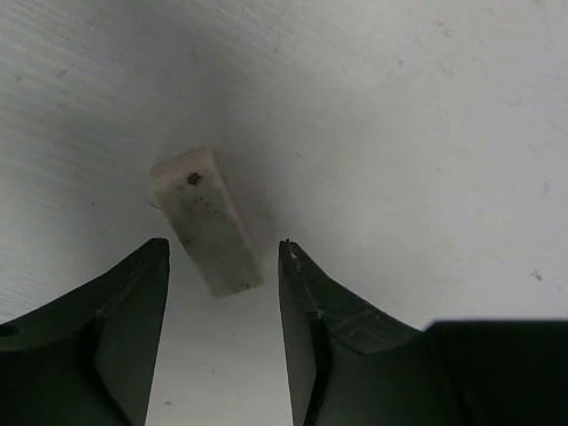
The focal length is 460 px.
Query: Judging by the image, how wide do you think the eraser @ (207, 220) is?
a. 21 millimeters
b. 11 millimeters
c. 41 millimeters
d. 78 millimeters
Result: a
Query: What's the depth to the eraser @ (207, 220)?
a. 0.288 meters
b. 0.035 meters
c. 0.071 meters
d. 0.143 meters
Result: d
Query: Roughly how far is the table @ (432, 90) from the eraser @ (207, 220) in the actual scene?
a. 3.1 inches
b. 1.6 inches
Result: a
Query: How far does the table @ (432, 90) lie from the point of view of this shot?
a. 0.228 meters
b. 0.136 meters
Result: b
